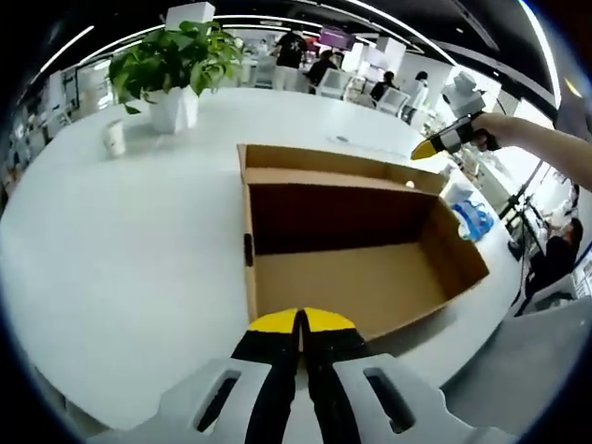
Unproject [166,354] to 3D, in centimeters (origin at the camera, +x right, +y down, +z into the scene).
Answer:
(-13.5, 13.6, 13.7)

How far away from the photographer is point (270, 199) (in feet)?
0.684

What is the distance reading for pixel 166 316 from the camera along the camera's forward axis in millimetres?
164

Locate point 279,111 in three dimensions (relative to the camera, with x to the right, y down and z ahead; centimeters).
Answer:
(-6.1, -38.2, 61.1)

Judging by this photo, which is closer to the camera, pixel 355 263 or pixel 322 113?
pixel 355 263

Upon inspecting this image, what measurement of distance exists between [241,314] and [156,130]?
1.744 feet

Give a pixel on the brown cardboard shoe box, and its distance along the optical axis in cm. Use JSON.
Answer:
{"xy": [370, 279], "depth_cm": 24.0}

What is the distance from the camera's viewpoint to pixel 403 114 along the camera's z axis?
283.7 centimetres

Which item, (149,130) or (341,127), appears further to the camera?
(341,127)

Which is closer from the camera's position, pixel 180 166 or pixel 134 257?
pixel 134 257

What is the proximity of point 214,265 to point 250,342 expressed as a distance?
0.542 feet

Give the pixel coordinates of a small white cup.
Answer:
(114, 137)

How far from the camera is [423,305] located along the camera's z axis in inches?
8.67

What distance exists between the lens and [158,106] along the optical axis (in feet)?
1.086

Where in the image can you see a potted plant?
[169, 64]

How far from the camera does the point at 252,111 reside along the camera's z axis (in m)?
0.584

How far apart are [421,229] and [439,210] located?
0.051 meters

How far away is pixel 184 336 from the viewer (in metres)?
0.156

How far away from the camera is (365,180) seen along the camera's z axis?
36.0 centimetres

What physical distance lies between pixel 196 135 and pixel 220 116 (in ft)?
0.469
